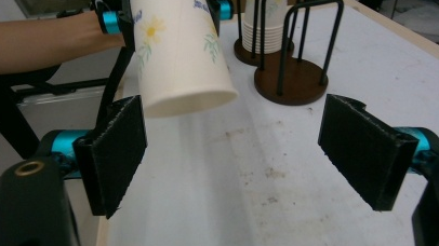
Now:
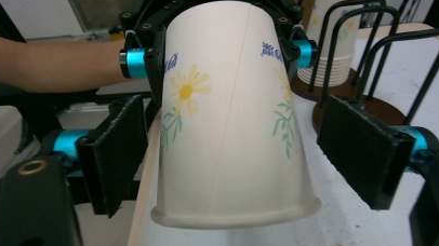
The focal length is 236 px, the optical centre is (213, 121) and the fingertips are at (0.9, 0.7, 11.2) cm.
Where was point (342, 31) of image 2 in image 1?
[272, 4]
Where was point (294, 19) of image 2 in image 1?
out of view
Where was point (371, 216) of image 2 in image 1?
[295, 146]
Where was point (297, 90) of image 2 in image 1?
[242, 57]
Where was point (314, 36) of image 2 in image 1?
[250, 8]
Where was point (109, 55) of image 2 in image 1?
[68, 30]
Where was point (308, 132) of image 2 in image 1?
[251, 90]
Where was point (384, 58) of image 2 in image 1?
[306, 24]
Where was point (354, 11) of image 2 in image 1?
out of view
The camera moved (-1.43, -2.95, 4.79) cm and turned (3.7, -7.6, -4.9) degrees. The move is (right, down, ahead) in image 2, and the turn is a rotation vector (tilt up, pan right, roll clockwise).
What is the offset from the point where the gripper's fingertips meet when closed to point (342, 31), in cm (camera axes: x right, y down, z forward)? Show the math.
In image 1: (272, 4)
Lens distortion: small
Without the rotation = (272, 4) rotated by (-3.7, 7.6, 4.9) degrees = (314, 24)
Disparity in x = 314 - 342 = -28 px
Pixels from centre = 314 - 213 = 101 px
Depth = (focal length * move right - pixels from centre * move ahead) / disparity = (236 * (-1.43) - 101 * 4.79) / (-28) = (-337.48 - 483.79) / (-28) = -821.27 / (-28) = 29.3 cm
Right of the camera ≈ 16.1 cm
Down from the camera ≈ -11.3 cm
Offset = (right, down, depth) - fingertips = (16.1, -11.3, 29.3) - (0.9, 0.7, 11.2) = (15.2, -12.0, 18.1) cm
Between the fingers? no
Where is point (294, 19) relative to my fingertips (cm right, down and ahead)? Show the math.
In image 1: out of view, so can't triangulate
Estimated depth ≈ 14.8 cm
Right of the camera = (x - centre x) * depth / focal length = (294 - 213) * 14.8 / 236 = 5.1 cm
Down from the camera = (y - centre y) * depth / focal length = (19 - 121) * 14.8 / 236 = -6.4 cm
Offset = (right, down, depth) - fingertips = (5.1, -6.4, 14.8) - (0.9, 0.7, 11.2) = (4.2, -7.1, 3.6) cm
Between the fingers? no
